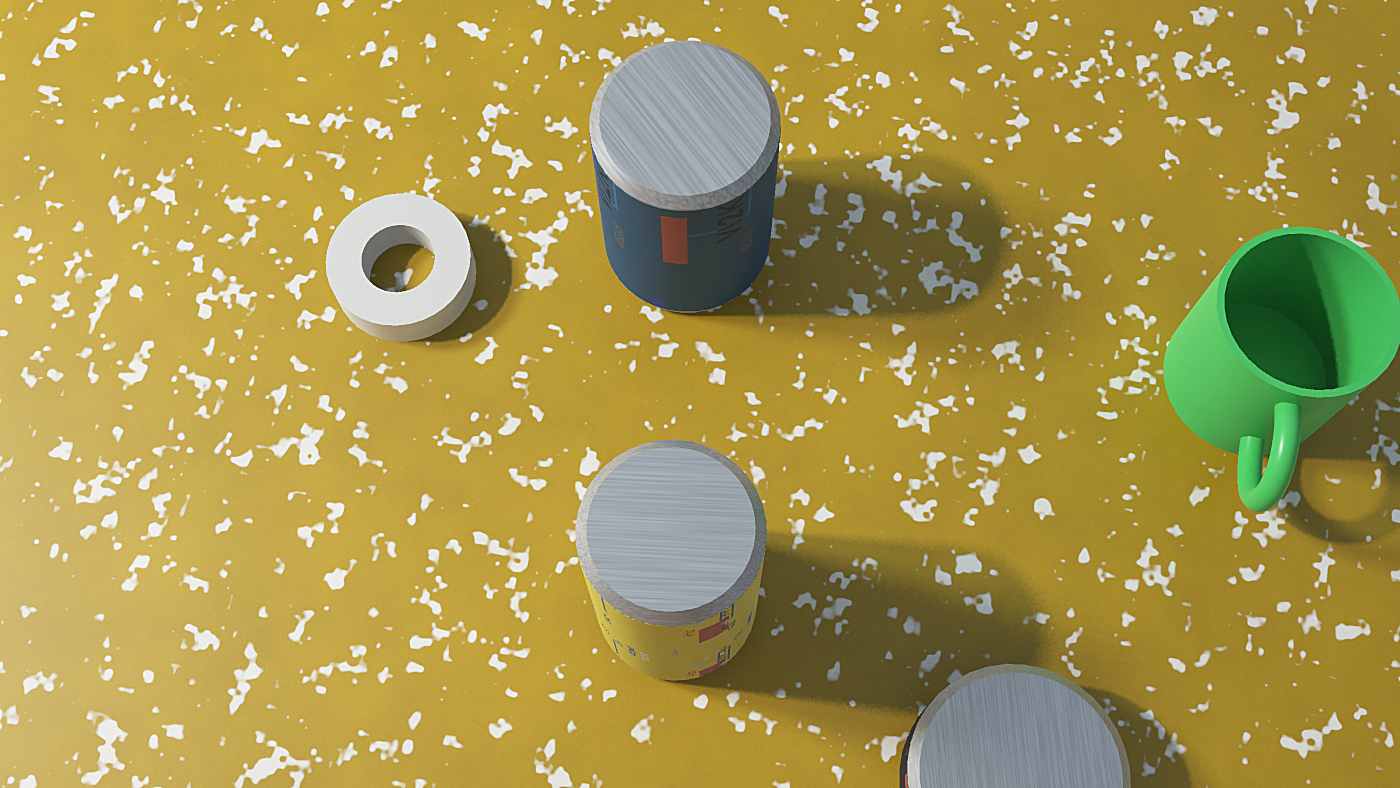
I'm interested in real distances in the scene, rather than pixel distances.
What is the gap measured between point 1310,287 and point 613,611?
13.09 inches

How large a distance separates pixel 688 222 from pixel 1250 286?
0.822ft

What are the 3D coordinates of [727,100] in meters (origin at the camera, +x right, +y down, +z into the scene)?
(0.011, -0.113, 0.612)

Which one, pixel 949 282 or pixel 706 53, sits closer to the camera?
pixel 706 53

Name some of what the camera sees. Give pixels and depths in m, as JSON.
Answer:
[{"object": "mug", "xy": [1294, 335], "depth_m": 0.693}]

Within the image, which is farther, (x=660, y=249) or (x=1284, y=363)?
(x=1284, y=363)

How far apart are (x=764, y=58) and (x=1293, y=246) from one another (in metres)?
0.253

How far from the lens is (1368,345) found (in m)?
0.642

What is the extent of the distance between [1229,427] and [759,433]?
7.69 inches

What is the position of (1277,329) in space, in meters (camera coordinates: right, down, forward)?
(0.252, -0.028, 0.694)

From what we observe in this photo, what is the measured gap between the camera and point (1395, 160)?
726mm

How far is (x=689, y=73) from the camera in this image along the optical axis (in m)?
0.616

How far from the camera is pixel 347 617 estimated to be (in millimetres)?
656

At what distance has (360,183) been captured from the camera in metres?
0.723

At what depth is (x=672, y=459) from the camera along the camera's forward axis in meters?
0.551

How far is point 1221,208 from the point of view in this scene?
71.8cm

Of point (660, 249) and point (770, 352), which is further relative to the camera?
point (770, 352)

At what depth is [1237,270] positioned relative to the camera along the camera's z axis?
653mm
